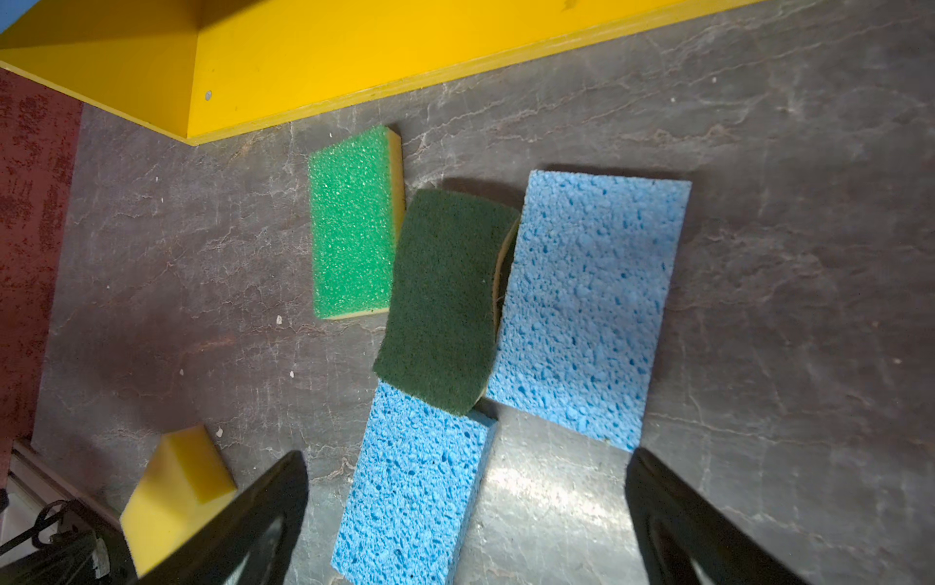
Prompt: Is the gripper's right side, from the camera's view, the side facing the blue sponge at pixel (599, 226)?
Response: Yes

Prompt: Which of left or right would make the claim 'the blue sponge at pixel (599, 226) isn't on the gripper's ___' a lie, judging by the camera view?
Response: Right

